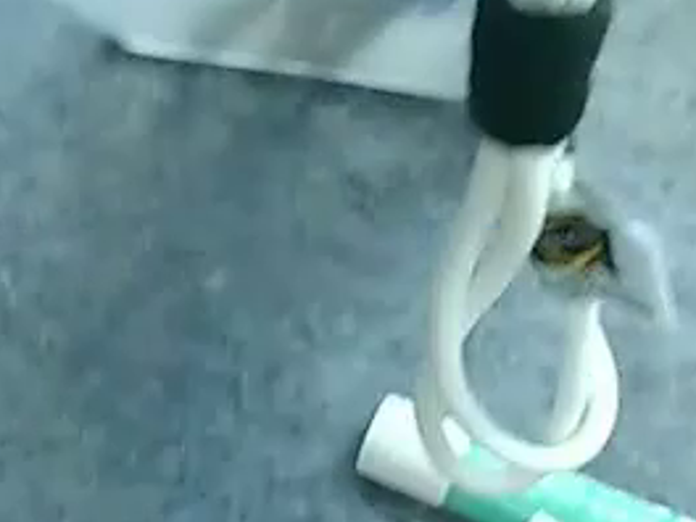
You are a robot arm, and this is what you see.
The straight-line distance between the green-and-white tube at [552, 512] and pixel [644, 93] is 13.7cm.
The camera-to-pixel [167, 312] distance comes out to 31.0cm.
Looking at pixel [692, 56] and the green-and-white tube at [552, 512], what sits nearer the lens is the green-and-white tube at [552, 512].
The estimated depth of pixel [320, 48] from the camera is 33.5cm.
